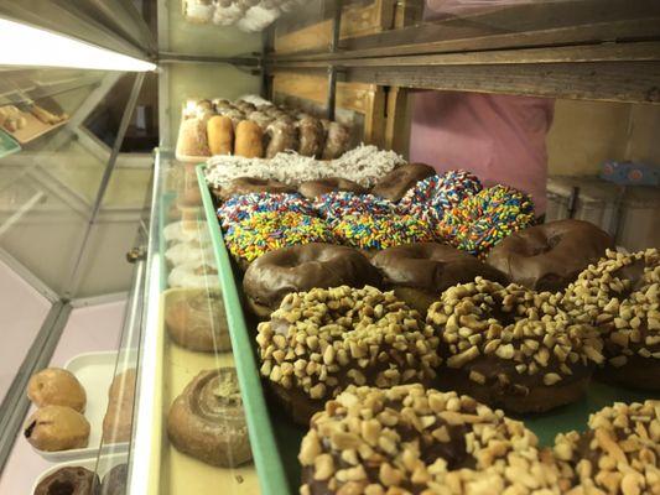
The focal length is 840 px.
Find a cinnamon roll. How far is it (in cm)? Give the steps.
Position in the image: (211, 420)
Endpoints: (204, 371), (217, 465)
Apparent span = √((217 - 204)² + (465 - 371)²) = 95 px
Real span ≈ 7.3 cm
Depth = focal length · real span / apparent span = 840 · 7.3 / 95 = 64.5 cm
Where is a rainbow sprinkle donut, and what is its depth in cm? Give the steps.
Position in the image: (274, 234)
Endpoints: (225, 241), (327, 225)
Apparent span = √((327 - 225)² + (241 - 225)²) = 103 px
Real span ≈ 8.0 cm
Depth = focal length · real span / apparent span = 840 · 8.0 / 103 = 65.2 cm
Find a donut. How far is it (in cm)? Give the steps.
Position in the image: (342, 345)
Endpoints: (260, 358), (432, 333)
Apparent span = √((432 - 260)² + (358 - 333)²) = 174 px
Real span ≈ 10.1 cm
Depth = focal length · real span / apparent span = 840 · 10.1 / 174 = 48.8 cm
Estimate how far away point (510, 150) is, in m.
0.93
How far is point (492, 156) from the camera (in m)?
0.93
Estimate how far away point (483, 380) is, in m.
0.48
